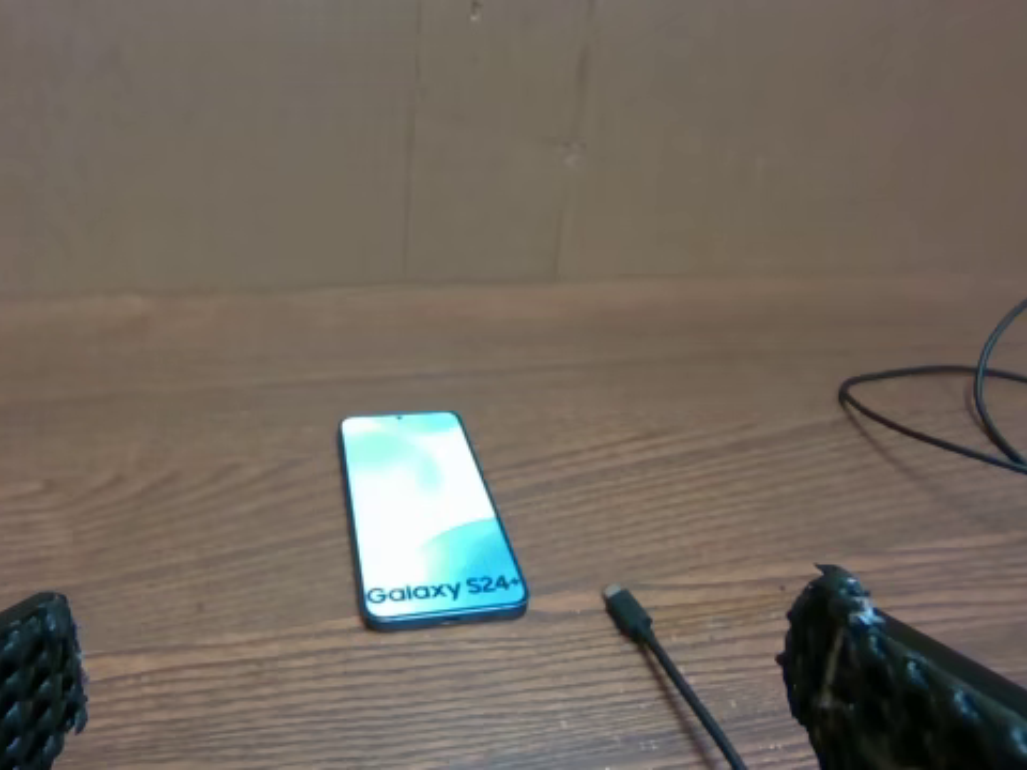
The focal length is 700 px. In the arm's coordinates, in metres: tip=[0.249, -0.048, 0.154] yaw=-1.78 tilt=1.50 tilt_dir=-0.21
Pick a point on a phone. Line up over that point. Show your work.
Phone: at (441, 576)
Spot straight below the gripper: below the picture
Gap right in the picture ≈ 0.022 m
Gap up in the picture ≈ 0.165 m
Picture right, in the arm's axes = (cos(yaw), sin(yaw)) = (cos(-1.78), sin(-1.78)) = (-0.208, -0.978)
Picture up, in the arm's axes = (-sin(yaw), cos(yaw)) = (0.978, -0.208)
Move = gap right · picture right + gap up · picture up = 0.022 · (-0.208, -0.978) + 0.165 · (0.978, -0.208) = (0.157, -0.056) m
New position = tip + move = (0.249, -0.048) + (0.157, -0.056) = (0.406, -0.104) m
Distance to move = √(0.157² + (-0.056)²) = 0.167 m
Lined up before the move (within 0.02 m)? 0.167 ≥ 0.02, so no
